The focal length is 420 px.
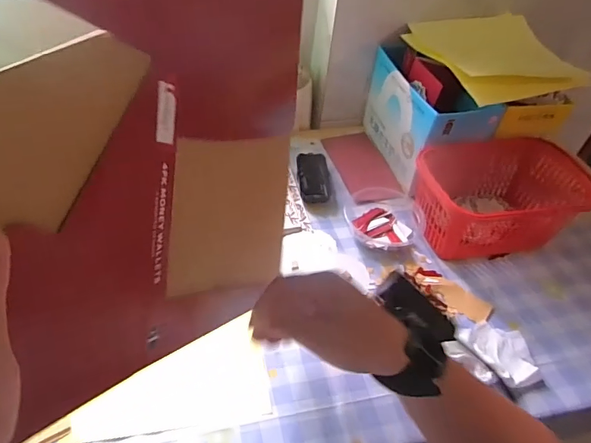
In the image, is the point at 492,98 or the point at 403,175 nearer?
the point at 492,98

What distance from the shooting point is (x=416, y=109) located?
2.131 feet

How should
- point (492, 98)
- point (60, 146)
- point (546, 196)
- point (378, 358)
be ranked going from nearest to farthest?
1. point (60, 146)
2. point (378, 358)
3. point (492, 98)
4. point (546, 196)

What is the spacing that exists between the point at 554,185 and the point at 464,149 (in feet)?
0.479

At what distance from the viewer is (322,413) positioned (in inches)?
18.23

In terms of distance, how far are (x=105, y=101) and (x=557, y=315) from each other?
61.4 cm

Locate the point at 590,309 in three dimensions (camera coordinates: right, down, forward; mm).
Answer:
(399, 119, 604)

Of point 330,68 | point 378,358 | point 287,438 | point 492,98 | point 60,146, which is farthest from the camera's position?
point 330,68

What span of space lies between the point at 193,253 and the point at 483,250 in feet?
1.452

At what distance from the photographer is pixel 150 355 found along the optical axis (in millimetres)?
279

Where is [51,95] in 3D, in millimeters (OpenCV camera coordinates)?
(-112, -58, 187)

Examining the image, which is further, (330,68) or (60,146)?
(330,68)

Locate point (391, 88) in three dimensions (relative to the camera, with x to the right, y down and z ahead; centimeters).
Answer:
(15.8, -22.1, 71.6)

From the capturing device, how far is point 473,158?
0.667 meters

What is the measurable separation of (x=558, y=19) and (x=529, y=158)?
130.7 cm

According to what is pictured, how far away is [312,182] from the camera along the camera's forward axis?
2.350 ft

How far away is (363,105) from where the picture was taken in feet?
2.790

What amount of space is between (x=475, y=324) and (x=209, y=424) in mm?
350

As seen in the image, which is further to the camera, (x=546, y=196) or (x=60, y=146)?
(x=546, y=196)

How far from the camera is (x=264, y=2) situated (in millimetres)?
413

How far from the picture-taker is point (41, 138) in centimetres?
18.5

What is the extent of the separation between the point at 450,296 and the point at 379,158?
0.963ft

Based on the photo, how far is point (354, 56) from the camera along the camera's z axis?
769 mm
